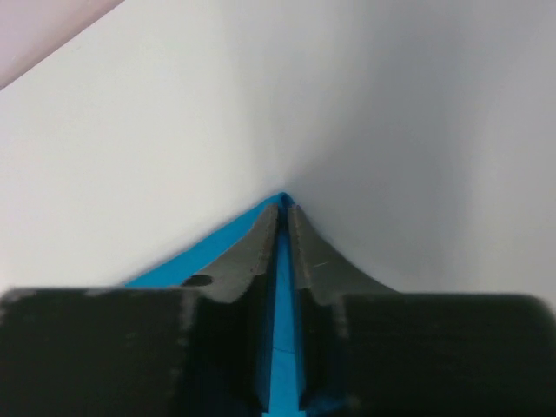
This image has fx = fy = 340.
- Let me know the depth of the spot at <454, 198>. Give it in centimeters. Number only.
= 13.1
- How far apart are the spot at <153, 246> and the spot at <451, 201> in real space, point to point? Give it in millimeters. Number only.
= 174
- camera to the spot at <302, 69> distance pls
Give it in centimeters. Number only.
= 15.6
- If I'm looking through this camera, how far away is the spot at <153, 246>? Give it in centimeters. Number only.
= 21.7
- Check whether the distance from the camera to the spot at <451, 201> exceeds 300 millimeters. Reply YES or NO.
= NO
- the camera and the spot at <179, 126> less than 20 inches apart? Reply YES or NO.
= YES
